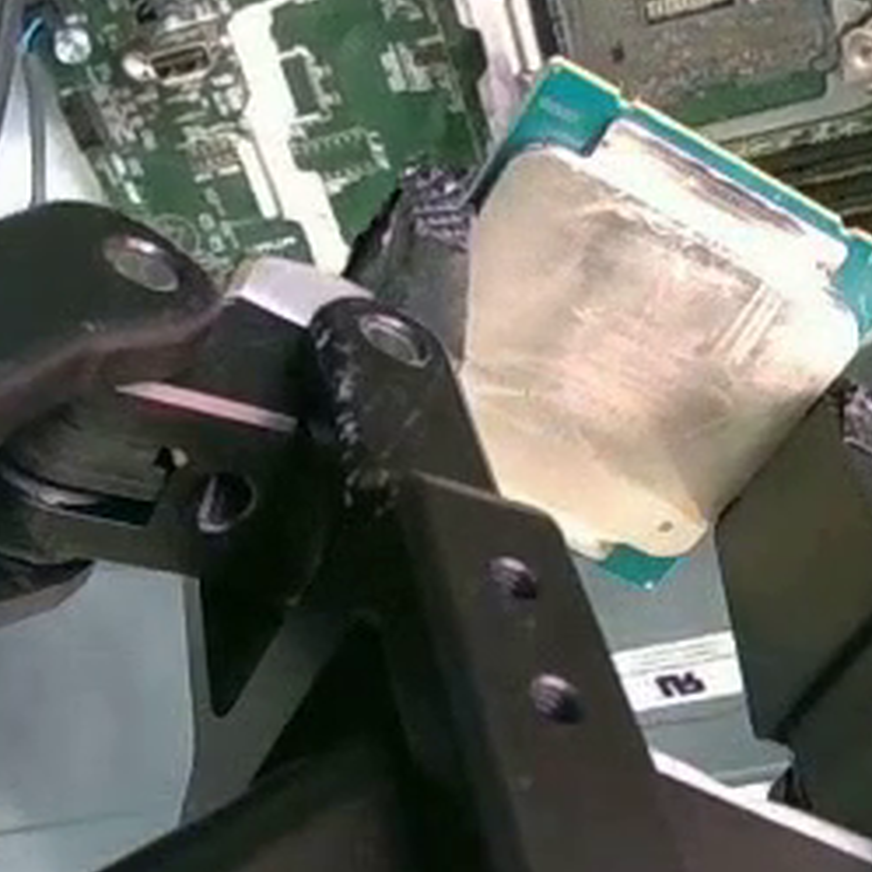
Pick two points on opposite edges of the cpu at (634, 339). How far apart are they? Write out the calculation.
True size ≈ 4.1 cm
Opposite edges: (466, 240), (785, 428)
Size in the image = √((785 − 466)² + (428 − 240)²) = 370 px
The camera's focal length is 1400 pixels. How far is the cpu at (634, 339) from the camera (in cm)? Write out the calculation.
Distance = focal length × true size / size in the image = 1400 × 4.1 / 370 = 15.5 cm
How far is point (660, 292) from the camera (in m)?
0.143
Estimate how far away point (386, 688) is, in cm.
8.7
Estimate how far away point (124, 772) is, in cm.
27.5
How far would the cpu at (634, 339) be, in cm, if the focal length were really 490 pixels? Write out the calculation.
Distance = focal length × true size / size in the image = 490 × 4.1 / 370 = 5.4 cm
